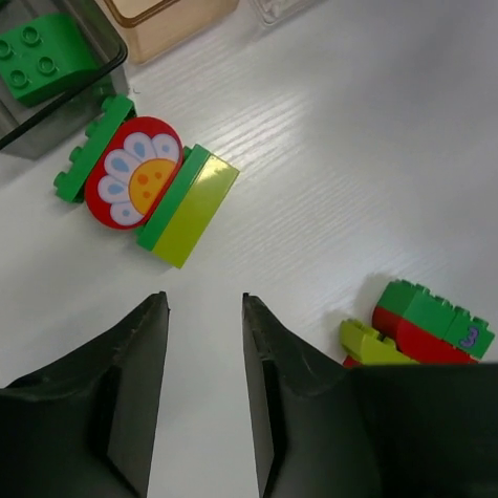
Question: Which object is more distant from the gripper's fingertips, the green brick at (x=44, y=58) or the tan bin at (x=151, y=25)?
Answer: the green brick

Question: the spot where the lime brick at (x=210, y=189) is: what camera-relative move (left/right, up/down, forward/back) gets the green brick at (x=44, y=58) there? Report lengths in m.
Answer: right by 0.087 metres, down by 0.067 metres, forward by 0.010 metres

